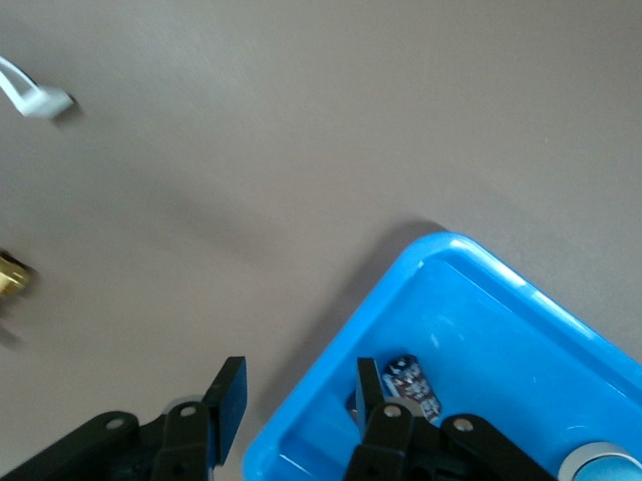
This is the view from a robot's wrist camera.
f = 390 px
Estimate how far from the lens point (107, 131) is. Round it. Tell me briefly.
Somewhere near 29 centimeters.
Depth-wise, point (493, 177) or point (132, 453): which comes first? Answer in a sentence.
That's point (132, 453).
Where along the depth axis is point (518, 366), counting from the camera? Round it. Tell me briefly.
Roughly 31 centimeters from the viewpoint.
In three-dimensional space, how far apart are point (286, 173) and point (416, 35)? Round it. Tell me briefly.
About 13 centimeters.
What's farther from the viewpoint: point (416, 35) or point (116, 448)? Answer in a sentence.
Point (416, 35), it's more distant.
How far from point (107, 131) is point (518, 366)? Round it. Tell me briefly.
Somewhere around 37 centimeters.
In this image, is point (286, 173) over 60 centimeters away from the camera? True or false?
false
